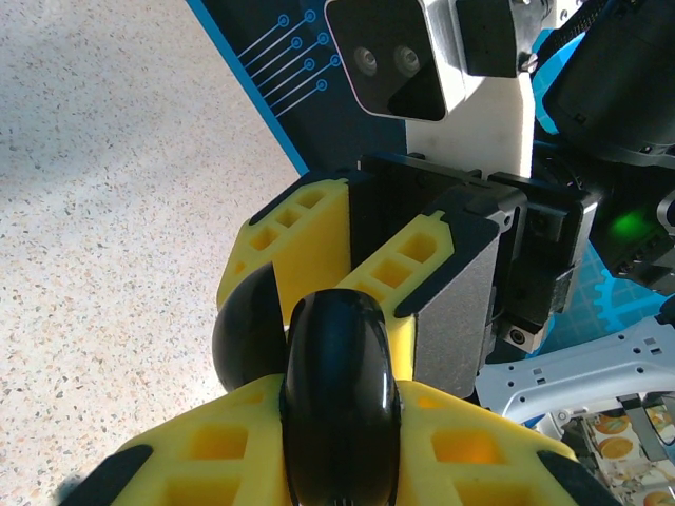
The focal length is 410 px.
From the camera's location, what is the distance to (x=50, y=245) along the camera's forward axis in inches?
10.73

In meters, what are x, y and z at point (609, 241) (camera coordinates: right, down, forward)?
(0.142, -0.005, 0.213)

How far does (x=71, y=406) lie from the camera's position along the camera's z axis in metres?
0.242

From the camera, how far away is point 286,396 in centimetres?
7.4

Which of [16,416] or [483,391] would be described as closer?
[16,416]

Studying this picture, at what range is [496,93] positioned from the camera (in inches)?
5.19

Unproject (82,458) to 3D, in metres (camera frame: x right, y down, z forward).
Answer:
(-0.148, 0.120, 0.236)

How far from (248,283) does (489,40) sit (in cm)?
9.3

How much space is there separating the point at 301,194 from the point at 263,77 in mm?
594

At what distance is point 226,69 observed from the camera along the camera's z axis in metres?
0.600

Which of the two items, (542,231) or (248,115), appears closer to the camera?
(542,231)

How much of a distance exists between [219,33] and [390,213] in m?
0.617

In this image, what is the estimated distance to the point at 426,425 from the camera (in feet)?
0.236

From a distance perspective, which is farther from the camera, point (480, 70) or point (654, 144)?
point (654, 144)

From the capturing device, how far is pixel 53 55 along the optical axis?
1.120 feet

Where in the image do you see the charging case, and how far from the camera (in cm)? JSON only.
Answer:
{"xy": [338, 380], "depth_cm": 6.9}

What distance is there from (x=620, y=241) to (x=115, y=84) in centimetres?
42.9

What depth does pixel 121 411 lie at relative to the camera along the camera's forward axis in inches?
10.48
